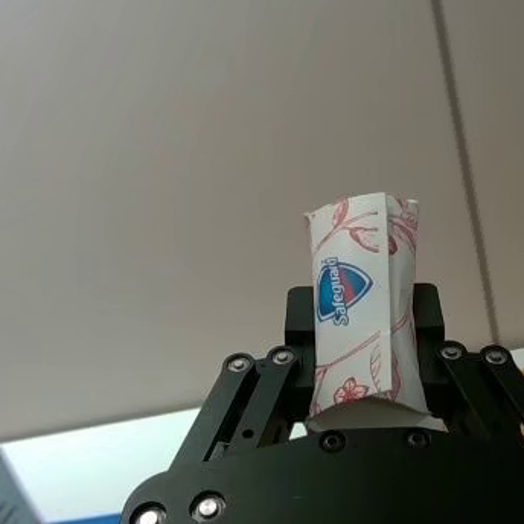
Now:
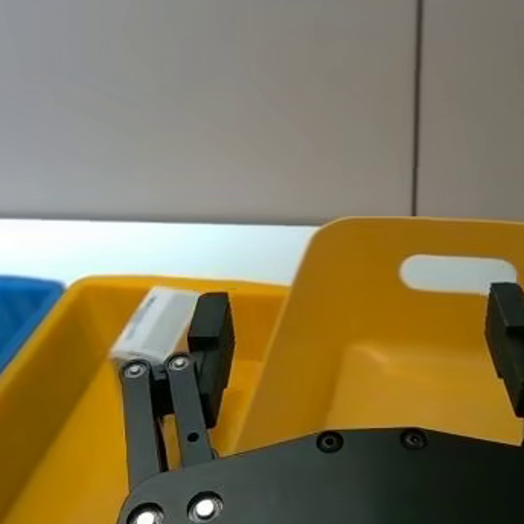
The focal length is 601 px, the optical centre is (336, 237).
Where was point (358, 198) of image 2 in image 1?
hidden
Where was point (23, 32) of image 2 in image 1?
[84, 248]
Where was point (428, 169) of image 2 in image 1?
[505, 292]
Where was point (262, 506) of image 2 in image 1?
on the gripper
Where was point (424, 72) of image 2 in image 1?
[485, 205]
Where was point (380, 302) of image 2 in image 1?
hidden
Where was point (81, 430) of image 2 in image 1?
out of view
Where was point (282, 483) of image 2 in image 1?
on the gripper
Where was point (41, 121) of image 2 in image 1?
[110, 324]
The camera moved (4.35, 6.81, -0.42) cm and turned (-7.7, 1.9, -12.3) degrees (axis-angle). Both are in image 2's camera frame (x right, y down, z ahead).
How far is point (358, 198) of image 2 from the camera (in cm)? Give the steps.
Match in image 1: hidden, so can't triangulate
Estimated depth ≈ 58.2 cm
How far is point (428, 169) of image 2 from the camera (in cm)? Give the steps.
Match in image 1: (505, 292)
Lens distortion: small
With the camera's turn undone = (505, 292) rotated by (7.7, -1.9, 12.3) degrees = (476, 244)
Parallax in y = 244 − 169 = 75 px
Pixels from centre = 244 − 237 = 7 px
Depth = (focal length × move down − pixels from centre × move ahead) ÷ parallax = (601 × 6.81 − 7 × (-0.42)) ÷ 75 = (4092.81 − (-2.94)) ÷ 75 = 4095.75 ÷ 75 = 54.6 cm
